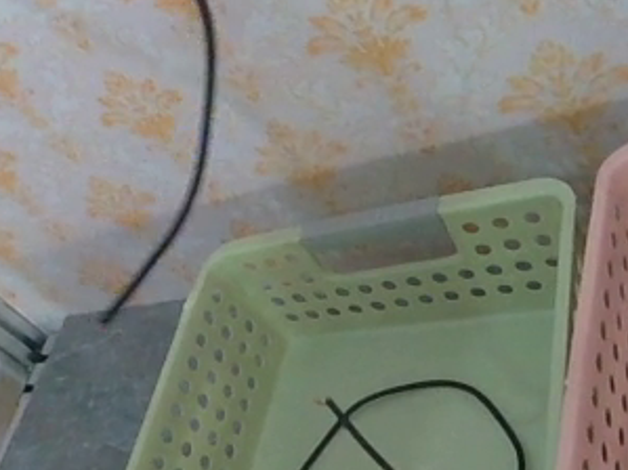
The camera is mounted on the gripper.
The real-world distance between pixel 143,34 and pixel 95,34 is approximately 0.028 metres.
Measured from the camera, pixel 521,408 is 0.398 metres away.
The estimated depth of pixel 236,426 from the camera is 0.457 metres.
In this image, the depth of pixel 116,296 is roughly 0.631 metres.
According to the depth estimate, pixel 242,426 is 0.460 metres from the camera.
